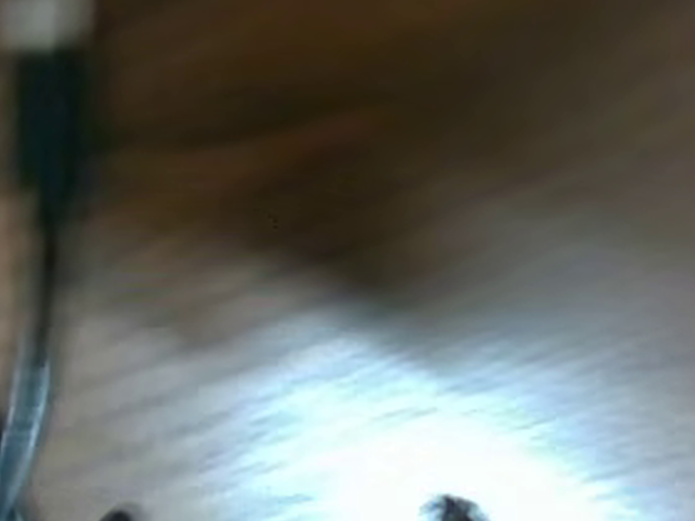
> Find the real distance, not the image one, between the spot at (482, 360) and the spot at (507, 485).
21mm
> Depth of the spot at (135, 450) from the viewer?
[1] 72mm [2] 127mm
2
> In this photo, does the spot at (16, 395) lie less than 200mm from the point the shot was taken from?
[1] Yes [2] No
1
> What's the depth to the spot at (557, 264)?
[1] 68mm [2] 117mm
2
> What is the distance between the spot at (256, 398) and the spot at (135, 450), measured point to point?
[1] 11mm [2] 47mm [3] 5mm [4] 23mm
4
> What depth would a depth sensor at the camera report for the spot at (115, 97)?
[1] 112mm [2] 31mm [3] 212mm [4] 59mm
1
